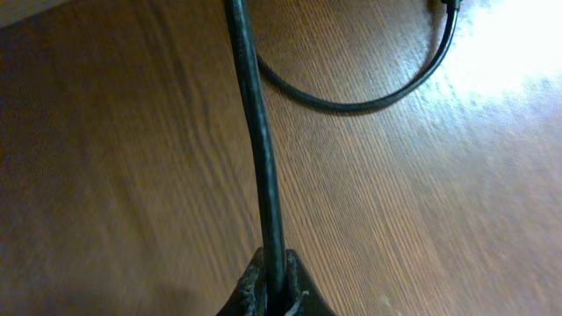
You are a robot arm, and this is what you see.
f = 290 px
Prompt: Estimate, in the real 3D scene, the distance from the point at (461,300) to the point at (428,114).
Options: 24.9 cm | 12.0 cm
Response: 12.0 cm

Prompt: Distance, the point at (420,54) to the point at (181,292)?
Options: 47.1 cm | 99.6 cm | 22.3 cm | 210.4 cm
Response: 22.3 cm

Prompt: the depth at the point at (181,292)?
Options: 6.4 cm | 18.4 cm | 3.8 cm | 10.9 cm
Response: 18.4 cm

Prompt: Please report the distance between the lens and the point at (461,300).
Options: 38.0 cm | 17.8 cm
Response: 17.8 cm

